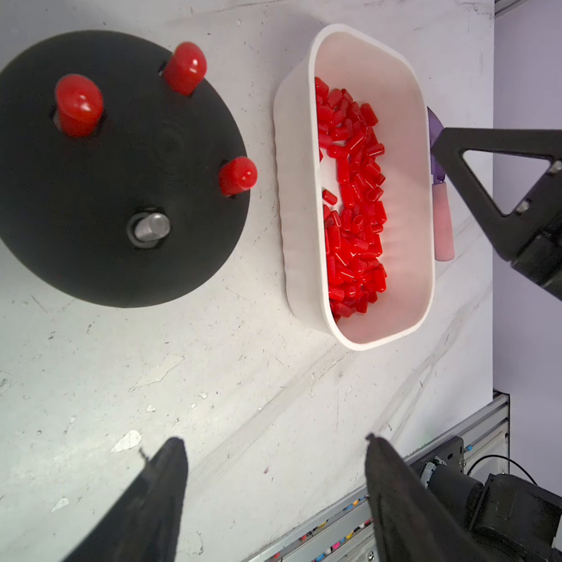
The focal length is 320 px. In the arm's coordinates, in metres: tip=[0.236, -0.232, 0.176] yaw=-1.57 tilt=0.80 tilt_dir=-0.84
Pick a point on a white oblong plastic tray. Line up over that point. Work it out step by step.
White oblong plastic tray: at (350, 59)
Going straight down, the gripper lands at: (143, 361)
Error right in the picture ≈ 0.161 m
Error up in the picture ≈ 0.240 m
Picture right, in the arm's axes = (cos(yaw), sin(yaw)) = (cos(-1.57), sin(-1.57)) = (0.001, -1.000)
Picture up, in the arm's axes = (-sin(yaw), cos(yaw)) = (1.000, 0.001)
Move = error right × picture right + error up × picture up = 0.161 × (0.001, -1.000) + 0.240 × (1.000, 0.001) = (0.240, -0.161) m
Goal = tip + move = (0.236, -0.232) + (0.240, -0.161) = (0.476, -0.393) m
Length of the move = √(0.240² + (-0.161)²) = 0.289 m
Already lined up (within 0.02 m)? 0.289 ≥ 0.02, so no
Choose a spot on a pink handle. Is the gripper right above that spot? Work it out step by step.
Pink handle: at (443, 232)
Going straight down, the gripper lands at: (143, 361)
Error right in the picture ≈ 0.382 m
Error up in the picture ≈ 0.117 m
Picture right, in the arm's axes = (cos(yaw), sin(yaw)) = (cos(-1.57), sin(-1.57)) = (0.001, -1.000)
Picture up, in the arm's axes = (-sin(yaw), cos(yaw)) = (1.000, 0.001)
Move = error right × picture right + error up × picture up = 0.382 × (0.001, -1.000) + 0.117 × (1.000, 0.001) = (0.117, -0.382) m
Goal = tip + move = (0.236, -0.232) + (0.117, -0.382) = (0.353, -0.614) m
Length of the move = √(0.117² + (-0.382)²) = 0.400 m
Lined up (within 0.02 m)? 0.400 ≥ 0.02, so no
